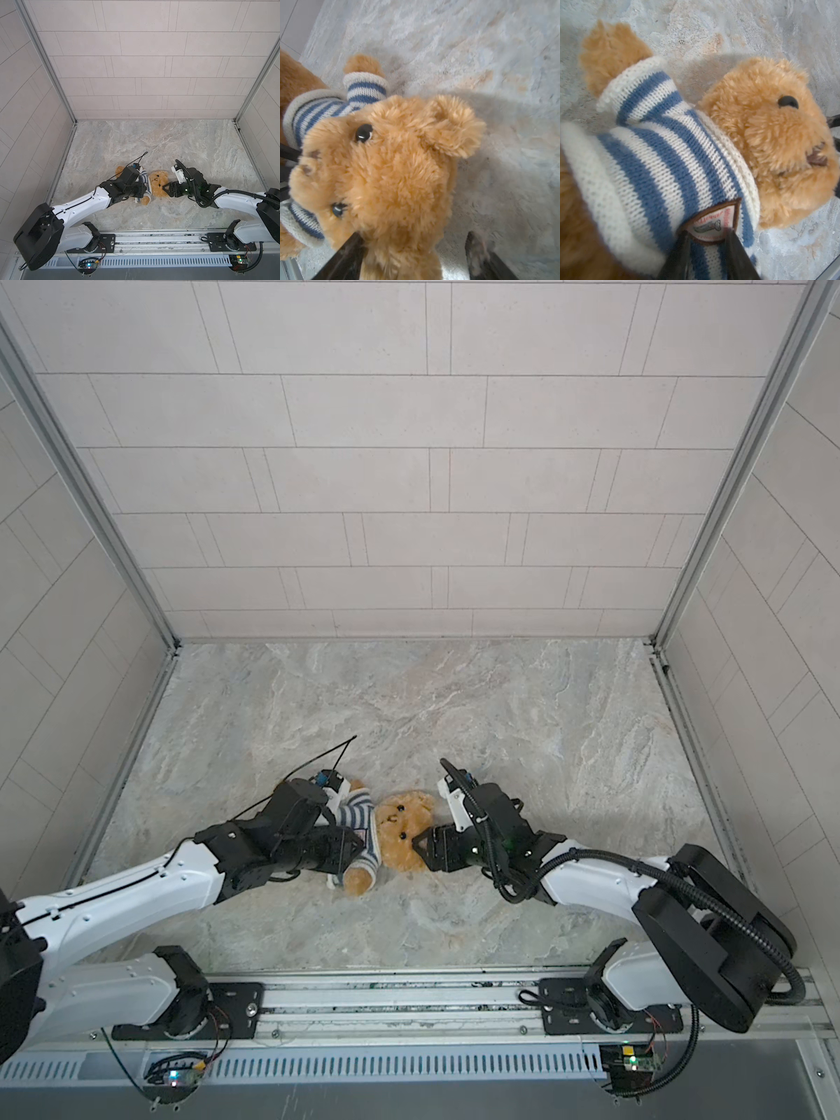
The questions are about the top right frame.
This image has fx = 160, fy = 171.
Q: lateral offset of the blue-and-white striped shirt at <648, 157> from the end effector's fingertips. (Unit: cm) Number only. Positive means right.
-2.7
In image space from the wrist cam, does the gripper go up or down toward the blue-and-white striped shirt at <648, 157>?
up
